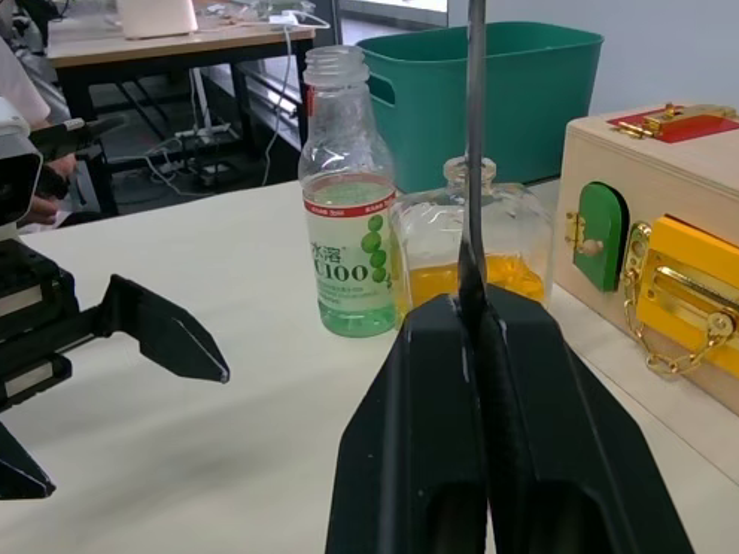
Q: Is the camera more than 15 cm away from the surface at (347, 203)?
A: Yes.
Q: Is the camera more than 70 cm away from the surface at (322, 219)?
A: No.
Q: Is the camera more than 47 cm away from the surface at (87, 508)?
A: No.
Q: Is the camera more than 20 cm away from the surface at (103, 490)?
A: Yes.
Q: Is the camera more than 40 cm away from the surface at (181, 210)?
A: Yes.
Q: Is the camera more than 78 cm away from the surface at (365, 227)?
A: No.
